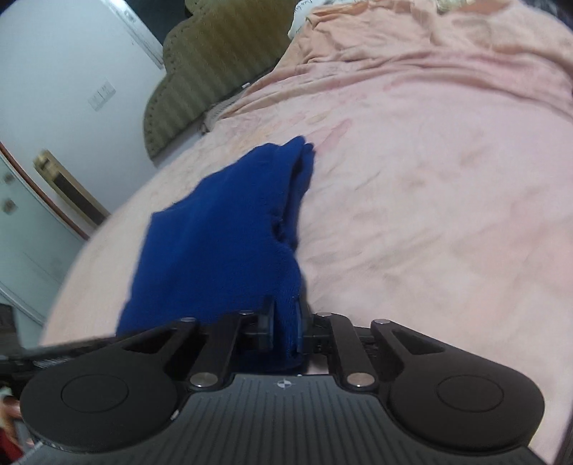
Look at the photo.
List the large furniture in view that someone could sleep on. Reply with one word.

Bed

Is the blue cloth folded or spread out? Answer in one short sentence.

The blue cloth is folded.

Depth reading at the green striped headboard at (215, 64)? Answer in a sentence.

It's roughly 121.1 centimeters from the lens.

The sheet at (429, 179) is how far from the camera? Answer in a sentence.

The camera is 16.4 centimeters from the sheet at (429, 179).

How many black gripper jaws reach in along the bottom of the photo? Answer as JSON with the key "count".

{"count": 2}

